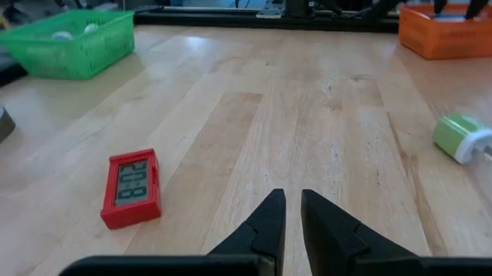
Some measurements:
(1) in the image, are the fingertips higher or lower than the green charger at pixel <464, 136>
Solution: Lower
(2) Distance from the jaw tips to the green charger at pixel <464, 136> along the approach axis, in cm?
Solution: About 10.4 centimeters
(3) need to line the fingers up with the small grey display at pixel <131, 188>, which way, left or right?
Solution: Left
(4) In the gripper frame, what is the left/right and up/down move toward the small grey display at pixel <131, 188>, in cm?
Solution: Left: 10.6 centimeters and down: 3.4 centimeters
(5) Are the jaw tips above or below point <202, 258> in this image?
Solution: Above
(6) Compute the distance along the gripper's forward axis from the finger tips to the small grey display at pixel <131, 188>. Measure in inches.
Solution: About 2.8 inches
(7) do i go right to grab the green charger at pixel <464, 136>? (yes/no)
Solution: Yes
